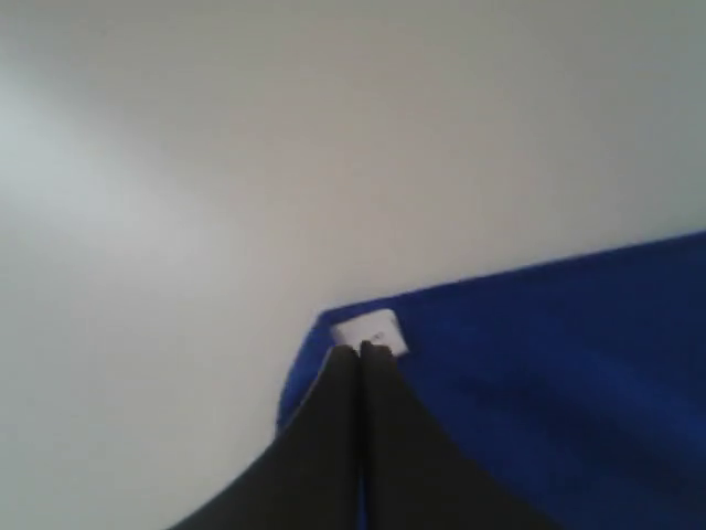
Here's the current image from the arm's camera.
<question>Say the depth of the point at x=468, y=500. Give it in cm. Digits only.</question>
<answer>6.4</answer>
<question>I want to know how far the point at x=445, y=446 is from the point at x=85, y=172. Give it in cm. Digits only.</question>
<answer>24.3</answer>
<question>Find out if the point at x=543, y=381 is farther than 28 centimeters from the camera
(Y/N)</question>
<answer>N</answer>
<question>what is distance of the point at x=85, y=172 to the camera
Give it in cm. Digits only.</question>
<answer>26.5</answer>
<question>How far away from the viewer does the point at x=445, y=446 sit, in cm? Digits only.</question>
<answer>7.8</answer>
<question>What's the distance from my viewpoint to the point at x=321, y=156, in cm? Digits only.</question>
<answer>24.0</answer>
